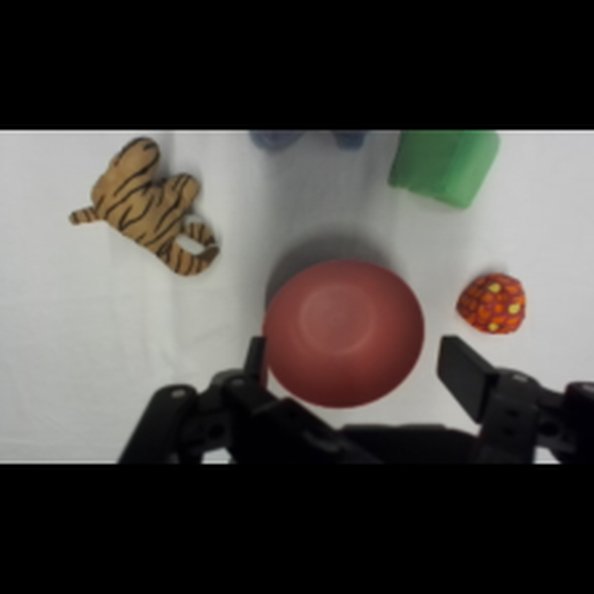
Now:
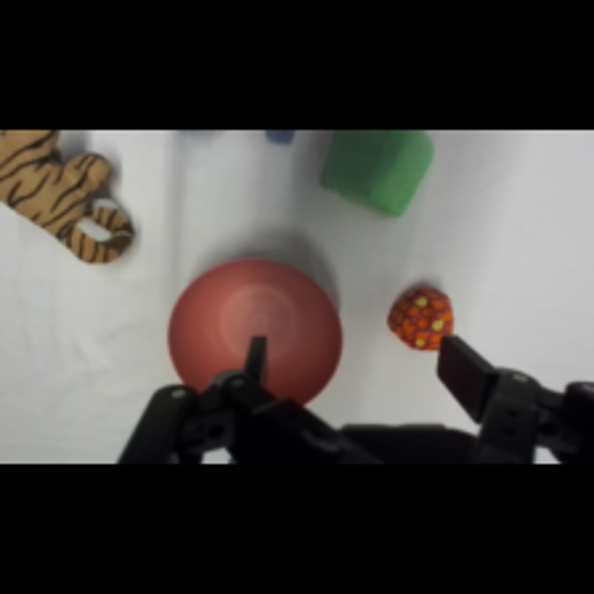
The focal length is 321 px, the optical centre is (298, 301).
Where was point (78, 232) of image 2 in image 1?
[176, 247]
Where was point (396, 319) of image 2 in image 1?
[468, 306]
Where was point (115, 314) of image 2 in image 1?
[199, 321]
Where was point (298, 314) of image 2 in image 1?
[371, 308]
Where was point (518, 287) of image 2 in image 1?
[583, 267]
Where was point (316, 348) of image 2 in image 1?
[393, 340]
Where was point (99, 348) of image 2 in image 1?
[185, 354]
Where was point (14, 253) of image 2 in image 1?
[106, 272]
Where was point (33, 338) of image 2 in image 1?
[124, 349]
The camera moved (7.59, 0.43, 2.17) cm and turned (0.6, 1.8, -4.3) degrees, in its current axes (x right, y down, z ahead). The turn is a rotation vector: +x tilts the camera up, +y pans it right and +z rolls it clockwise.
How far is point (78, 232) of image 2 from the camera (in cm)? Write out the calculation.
In image 1: (176, 247)
Lens distortion: small
With the camera's turn undone = (176, 247) rotated by (-0.6, -1.8, 4.3) degrees = (169, 240)
Parallax in x = 169 - 78 = 91 px
Pixels from centre = 169 - 298 = -129 px
Depth = (focal length · move right - pixels from centre · move ahead) / parallax = (321 · 7.59 - (-129) · 2.17) / 91 = (2436.39 - (-279.93)) / 91 = 2716.32 / 91 = 29.8 cm
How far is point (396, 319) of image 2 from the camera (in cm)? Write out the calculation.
In image 1: (468, 306)
Lens distortion: small
With the camera's turn undone = (468, 306) rotated by (-0.6, -1.8, 4.3) degrees = (454, 321)
Parallax in x = 454 - 396 = 58 px
Pixels from centre = 454 - 298 = 156 px
Depth = (focal length · move right - pixels from centre · move ahead) / parallax = (321 · 7.59 - 156 · 2.17) / 58 = (2436.39 - 338.52) / 58 = 2097.87 / 58 = 36.2 cm
